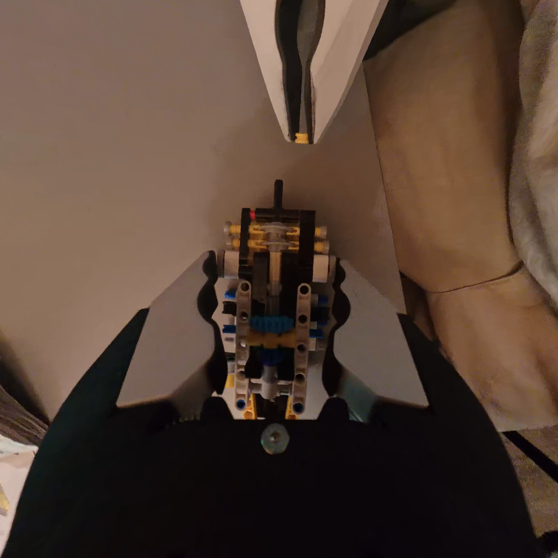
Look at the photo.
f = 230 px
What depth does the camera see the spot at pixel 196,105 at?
The camera is 147 mm from the spot at pixel 196,105.
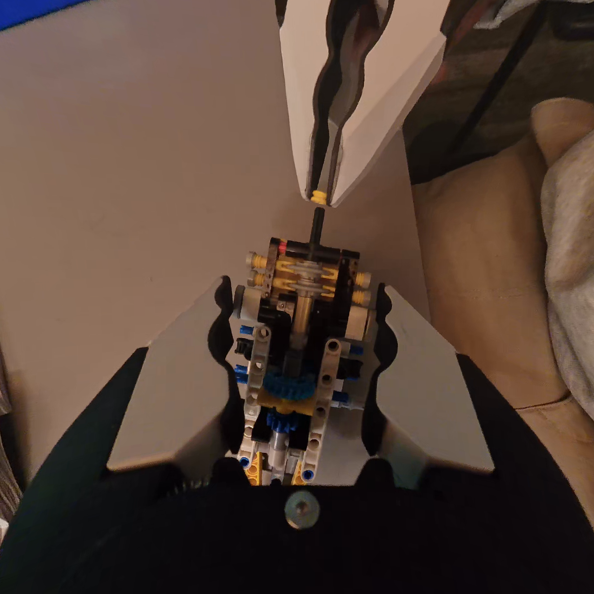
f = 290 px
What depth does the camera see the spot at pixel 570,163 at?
The camera is 177 mm from the spot at pixel 570,163.
